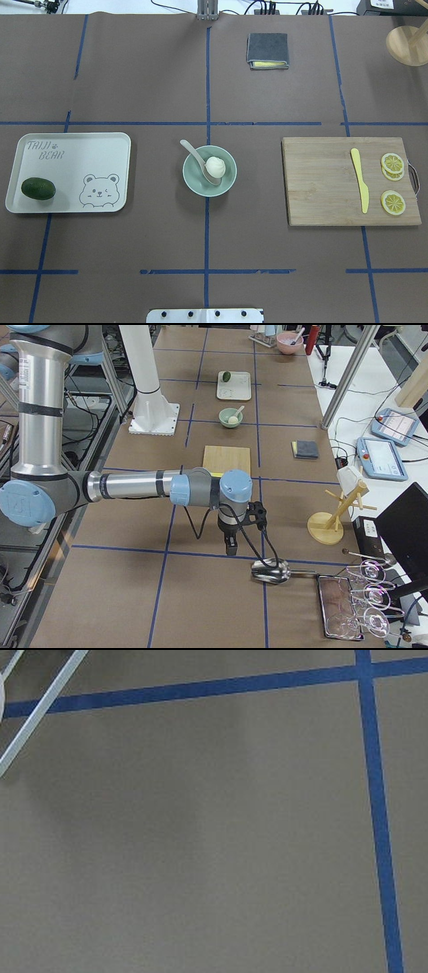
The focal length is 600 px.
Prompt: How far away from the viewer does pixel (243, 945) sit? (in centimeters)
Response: 39.9

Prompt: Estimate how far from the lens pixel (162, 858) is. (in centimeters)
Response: 40.4

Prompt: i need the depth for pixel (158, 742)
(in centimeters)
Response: 40.1

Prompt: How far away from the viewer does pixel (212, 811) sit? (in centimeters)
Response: 39.8

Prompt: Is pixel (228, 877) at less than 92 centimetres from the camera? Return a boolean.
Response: true

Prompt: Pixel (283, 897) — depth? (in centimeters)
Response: 39.4

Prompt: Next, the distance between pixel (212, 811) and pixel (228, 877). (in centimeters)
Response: 4.4

